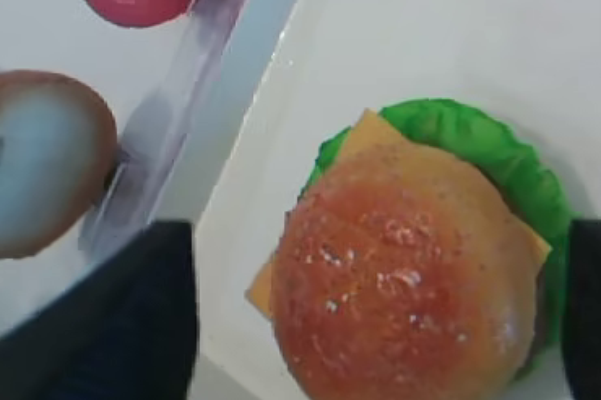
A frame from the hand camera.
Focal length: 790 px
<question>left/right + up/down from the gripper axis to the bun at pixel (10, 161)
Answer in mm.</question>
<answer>left by 166; down by 87</answer>
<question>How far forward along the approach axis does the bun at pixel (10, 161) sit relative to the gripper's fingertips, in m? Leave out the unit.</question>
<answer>0.223</answer>
